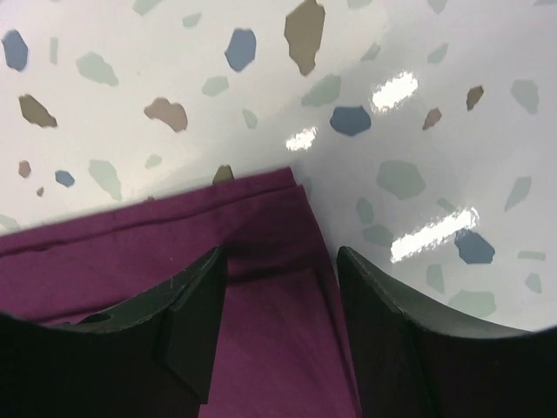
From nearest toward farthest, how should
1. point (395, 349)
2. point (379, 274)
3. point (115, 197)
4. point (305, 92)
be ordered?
point (395, 349), point (379, 274), point (305, 92), point (115, 197)

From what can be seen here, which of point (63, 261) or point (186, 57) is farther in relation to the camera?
point (63, 261)

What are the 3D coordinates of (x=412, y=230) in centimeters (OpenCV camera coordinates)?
(5.4, 0.7, 14.5)

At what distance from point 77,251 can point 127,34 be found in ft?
0.335

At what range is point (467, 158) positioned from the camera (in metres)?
0.134

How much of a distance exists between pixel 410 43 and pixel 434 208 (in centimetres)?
6.4

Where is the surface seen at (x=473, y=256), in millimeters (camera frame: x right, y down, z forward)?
(80, 18, 144)

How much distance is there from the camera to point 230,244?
0.507 ft

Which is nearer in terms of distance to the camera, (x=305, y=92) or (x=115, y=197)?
(x=305, y=92)

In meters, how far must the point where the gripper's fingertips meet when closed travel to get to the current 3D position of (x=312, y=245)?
0.014

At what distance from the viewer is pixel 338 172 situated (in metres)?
0.142

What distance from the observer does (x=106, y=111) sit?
0.482 ft

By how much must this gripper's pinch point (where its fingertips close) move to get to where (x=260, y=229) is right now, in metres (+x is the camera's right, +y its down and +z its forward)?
(-0.010, -0.011, 0.002)

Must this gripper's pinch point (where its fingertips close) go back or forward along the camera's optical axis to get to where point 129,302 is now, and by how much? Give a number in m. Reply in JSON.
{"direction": "back", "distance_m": 0.064}

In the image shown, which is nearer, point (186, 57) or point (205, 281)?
point (205, 281)

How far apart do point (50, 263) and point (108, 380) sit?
0.473ft

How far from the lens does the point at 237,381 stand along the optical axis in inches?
6.89

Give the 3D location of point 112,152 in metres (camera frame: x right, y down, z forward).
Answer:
(-0.077, -0.027, 0.152)

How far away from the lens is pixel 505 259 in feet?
0.468

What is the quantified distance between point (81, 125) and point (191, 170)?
0.053m

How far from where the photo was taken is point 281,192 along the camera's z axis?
146 millimetres

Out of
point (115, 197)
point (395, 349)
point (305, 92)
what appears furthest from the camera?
point (115, 197)

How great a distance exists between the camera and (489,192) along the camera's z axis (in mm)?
136

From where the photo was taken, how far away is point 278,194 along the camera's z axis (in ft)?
0.479

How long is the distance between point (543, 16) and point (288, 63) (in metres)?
0.090

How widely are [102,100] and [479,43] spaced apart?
0.152 m

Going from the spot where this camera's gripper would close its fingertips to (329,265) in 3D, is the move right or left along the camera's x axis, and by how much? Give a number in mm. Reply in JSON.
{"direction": "right", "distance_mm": 21}
